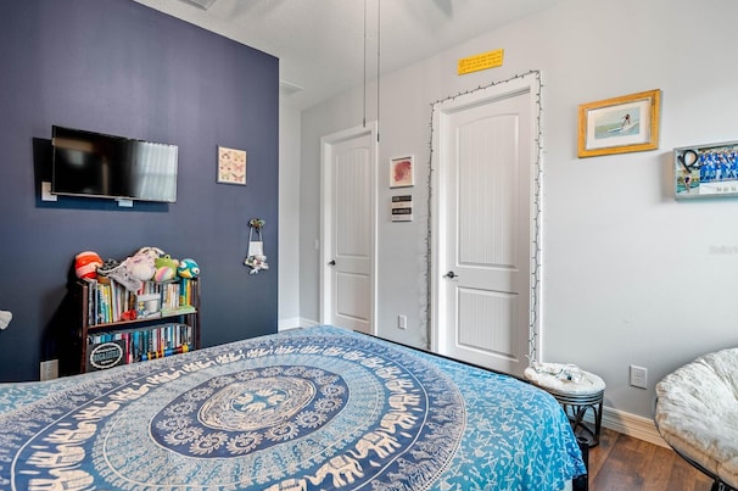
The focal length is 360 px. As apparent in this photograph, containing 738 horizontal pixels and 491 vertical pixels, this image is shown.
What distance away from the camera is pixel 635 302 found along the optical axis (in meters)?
2.14

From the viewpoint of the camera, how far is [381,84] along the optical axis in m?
3.48

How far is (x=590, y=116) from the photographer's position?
2277 mm

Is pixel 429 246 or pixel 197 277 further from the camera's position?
pixel 429 246

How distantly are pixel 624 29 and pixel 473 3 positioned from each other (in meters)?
0.91

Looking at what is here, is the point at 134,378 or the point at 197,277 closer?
the point at 134,378

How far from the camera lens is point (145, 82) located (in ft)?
8.02

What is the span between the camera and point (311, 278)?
427 cm

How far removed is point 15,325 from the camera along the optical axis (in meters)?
2.00

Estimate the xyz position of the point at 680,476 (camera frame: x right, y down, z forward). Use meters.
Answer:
(1.49, 1.11, 1.75)

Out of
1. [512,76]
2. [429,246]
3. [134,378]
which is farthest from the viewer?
[429,246]

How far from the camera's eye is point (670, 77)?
2038 mm

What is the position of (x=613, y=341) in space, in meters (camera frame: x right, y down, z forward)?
(1.48, 0.58, 2.21)

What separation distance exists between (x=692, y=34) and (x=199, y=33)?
10.2ft

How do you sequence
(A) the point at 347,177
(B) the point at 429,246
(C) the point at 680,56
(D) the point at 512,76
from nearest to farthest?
(C) the point at 680,56 → (D) the point at 512,76 → (B) the point at 429,246 → (A) the point at 347,177

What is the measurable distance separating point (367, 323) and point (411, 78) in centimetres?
237

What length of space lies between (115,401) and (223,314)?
5.74ft

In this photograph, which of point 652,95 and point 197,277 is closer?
point 652,95

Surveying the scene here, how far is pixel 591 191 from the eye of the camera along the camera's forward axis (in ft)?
7.51

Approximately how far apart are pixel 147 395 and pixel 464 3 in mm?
2764

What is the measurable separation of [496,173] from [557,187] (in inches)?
18.6

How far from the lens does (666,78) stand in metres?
2.05

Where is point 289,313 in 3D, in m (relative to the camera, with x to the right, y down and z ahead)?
(-0.96, 0.82, 4.33)
